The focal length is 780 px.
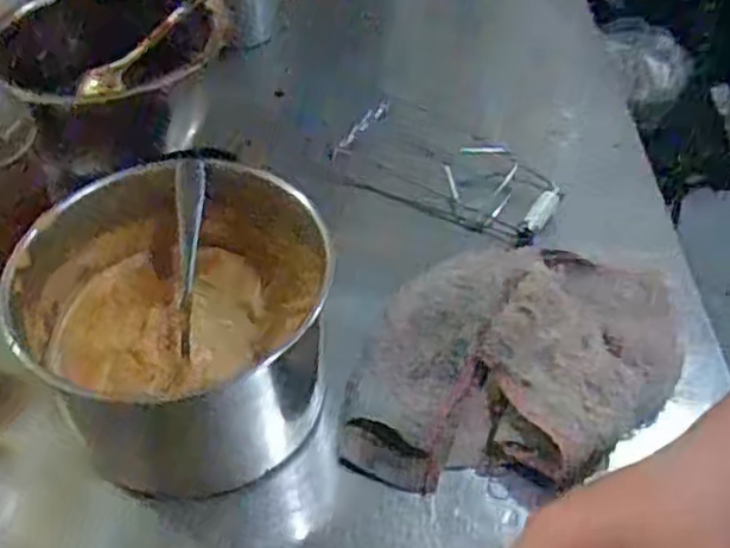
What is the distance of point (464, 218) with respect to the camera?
2.153 feet

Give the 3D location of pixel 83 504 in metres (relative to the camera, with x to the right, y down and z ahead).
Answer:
(-0.170, 0.140, 0.465)

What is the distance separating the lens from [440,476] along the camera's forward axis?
0.492 meters

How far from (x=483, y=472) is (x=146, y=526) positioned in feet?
0.679

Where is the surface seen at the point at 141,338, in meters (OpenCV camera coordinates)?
(-0.150, 0.043, 0.518)

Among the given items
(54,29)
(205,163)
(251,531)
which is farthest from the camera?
(54,29)

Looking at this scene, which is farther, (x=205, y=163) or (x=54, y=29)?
(x=54, y=29)

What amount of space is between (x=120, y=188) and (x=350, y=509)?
10.38 inches

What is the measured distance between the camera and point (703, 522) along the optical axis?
0.264 m

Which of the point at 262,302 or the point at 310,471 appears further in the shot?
the point at 262,302

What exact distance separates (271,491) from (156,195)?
0.213 m

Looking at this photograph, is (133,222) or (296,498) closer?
(296,498)

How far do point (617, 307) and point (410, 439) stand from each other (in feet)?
0.590

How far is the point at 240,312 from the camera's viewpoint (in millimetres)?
545

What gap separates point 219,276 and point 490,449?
0.704 feet

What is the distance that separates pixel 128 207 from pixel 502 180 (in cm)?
33.7

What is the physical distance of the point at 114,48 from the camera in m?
0.723

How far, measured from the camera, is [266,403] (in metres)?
0.515

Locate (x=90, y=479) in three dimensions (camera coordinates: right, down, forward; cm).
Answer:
(-16.9, 12.7, 47.5)

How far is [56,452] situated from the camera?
1.560ft

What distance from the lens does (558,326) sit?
1.740ft

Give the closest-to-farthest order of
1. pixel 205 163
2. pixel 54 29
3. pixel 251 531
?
pixel 251 531 < pixel 205 163 < pixel 54 29

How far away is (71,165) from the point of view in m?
0.658
